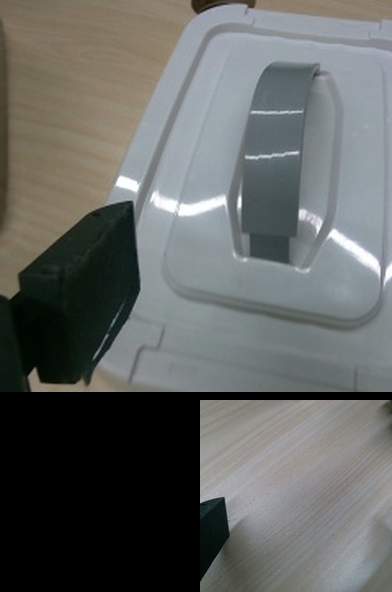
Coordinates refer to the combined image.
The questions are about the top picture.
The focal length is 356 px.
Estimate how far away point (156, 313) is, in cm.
15.4
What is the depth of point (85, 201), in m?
0.19
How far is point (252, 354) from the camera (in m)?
0.14
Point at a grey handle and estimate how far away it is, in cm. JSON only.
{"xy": [276, 167], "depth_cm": 14.5}
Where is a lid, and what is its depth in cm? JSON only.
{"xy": [289, 196], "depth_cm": 14.5}
